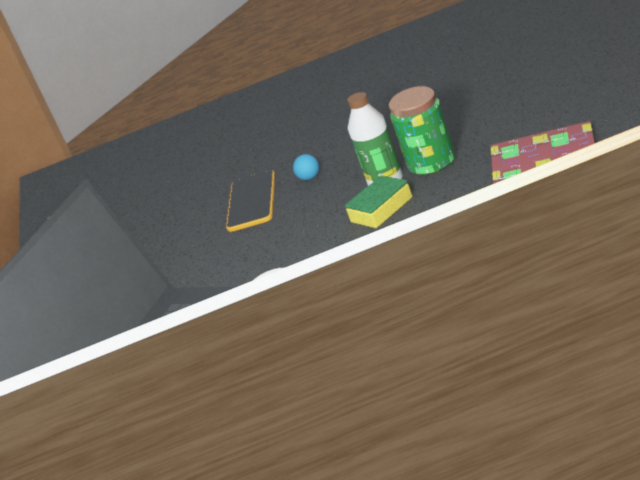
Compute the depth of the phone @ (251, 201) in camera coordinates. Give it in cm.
about 210 centimeters

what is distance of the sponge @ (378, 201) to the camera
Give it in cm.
about 191 centimeters

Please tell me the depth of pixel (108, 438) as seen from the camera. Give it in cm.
about 111 centimeters

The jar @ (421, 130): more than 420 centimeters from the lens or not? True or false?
false

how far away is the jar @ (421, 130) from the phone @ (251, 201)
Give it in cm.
about 32 centimeters

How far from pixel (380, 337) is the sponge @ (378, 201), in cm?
about 80 centimeters

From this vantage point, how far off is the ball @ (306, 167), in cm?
about 209 centimeters

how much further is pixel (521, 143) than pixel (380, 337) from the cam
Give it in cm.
about 84 centimeters

